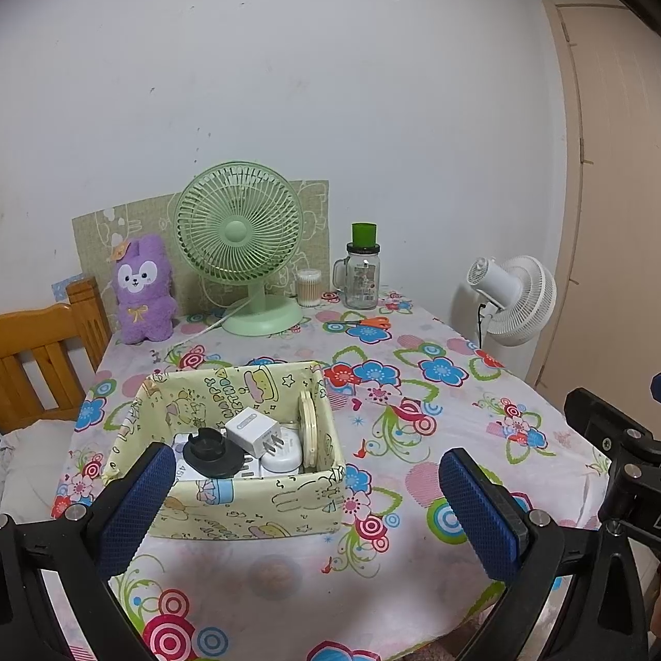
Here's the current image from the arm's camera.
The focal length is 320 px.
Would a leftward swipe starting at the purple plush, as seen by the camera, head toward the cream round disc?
no
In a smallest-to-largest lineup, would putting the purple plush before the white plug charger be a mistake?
yes
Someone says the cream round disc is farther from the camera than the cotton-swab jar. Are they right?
no
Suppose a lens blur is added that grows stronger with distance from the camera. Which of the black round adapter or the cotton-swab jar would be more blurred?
the cotton-swab jar
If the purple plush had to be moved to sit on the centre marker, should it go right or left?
right
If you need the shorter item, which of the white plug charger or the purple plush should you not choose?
the purple plush
